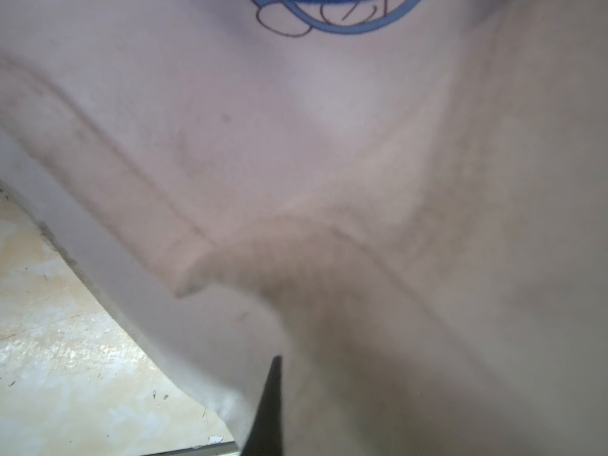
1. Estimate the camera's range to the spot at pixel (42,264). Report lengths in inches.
Around 6.4 inches.
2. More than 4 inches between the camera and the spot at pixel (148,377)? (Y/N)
Y
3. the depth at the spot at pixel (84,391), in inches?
I'd say 7.1 inches.
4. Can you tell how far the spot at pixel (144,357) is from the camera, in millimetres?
205 millimetres from the camera.
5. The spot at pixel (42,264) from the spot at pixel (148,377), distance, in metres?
It's about 0.115 metres.
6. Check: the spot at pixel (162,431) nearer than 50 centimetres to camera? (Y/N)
Y
